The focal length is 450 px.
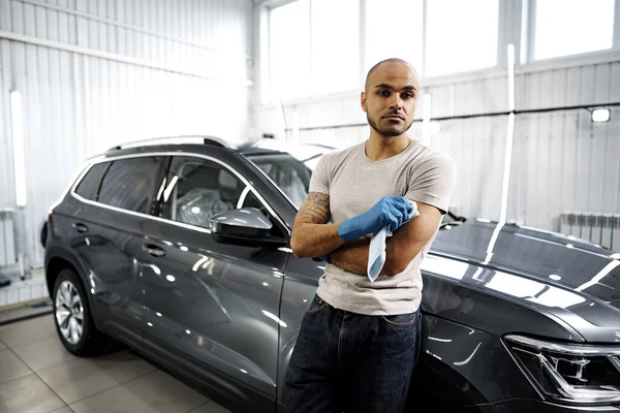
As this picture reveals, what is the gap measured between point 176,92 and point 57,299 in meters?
3.82

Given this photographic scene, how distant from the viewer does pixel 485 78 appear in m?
5.04

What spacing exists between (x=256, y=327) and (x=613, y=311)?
125cm

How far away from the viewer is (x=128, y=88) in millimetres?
5805

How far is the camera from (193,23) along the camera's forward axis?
660 centimetres

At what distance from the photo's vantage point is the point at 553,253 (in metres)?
1.80

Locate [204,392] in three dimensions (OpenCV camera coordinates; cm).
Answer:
(-53, 93, 222)

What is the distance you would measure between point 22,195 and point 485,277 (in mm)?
5038

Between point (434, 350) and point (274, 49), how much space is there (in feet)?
23.1

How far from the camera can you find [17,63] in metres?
4.73

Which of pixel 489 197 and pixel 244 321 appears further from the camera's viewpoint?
pixel 489 197

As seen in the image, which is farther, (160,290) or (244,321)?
(160,290)

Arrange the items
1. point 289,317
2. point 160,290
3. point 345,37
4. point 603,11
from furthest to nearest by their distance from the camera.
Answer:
point 345,37
point 603,11
point 160,290
point 289,317

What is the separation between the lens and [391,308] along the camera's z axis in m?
1.27

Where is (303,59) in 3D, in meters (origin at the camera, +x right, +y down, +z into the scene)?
(-0.11, -2.40, 7.28)

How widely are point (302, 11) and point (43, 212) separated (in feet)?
15.8

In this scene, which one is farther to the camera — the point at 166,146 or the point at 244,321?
the point at 166,146

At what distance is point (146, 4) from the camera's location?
19.6 feet

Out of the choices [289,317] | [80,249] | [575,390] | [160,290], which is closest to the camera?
[575,390]

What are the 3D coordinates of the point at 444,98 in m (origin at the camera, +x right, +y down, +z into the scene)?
(1.62, -1.30, 5.36)

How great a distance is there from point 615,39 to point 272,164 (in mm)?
3950

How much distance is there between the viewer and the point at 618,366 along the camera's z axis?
120 centimetres

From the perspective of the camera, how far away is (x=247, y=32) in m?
7.52
